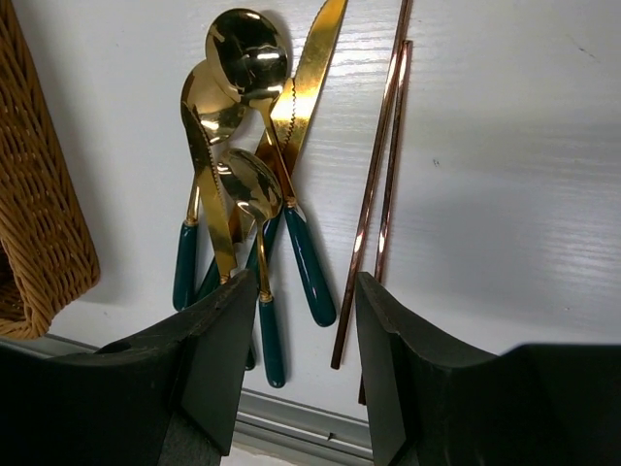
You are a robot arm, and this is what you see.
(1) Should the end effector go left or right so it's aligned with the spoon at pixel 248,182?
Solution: Left.
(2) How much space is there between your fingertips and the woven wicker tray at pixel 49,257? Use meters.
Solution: 0.217 m.
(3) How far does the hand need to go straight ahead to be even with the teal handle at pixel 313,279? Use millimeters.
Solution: 44 mm.
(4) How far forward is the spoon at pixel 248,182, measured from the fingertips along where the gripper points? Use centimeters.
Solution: 6.3 cm.
